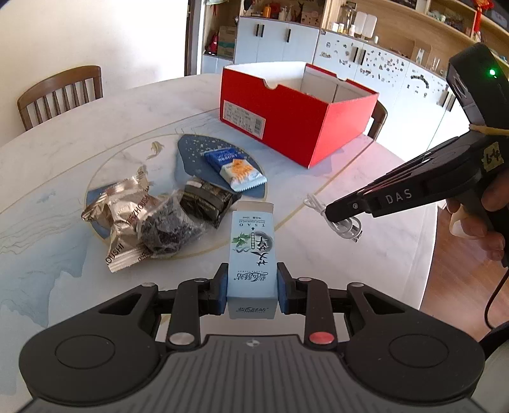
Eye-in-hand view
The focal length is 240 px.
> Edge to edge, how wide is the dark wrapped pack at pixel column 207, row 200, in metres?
0.053 metres
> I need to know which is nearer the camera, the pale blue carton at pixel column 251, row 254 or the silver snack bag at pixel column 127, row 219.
the pale blue carton
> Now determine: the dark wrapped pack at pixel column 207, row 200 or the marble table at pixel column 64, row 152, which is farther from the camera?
the marble table
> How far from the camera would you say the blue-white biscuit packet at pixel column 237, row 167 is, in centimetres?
31.6 centimetres
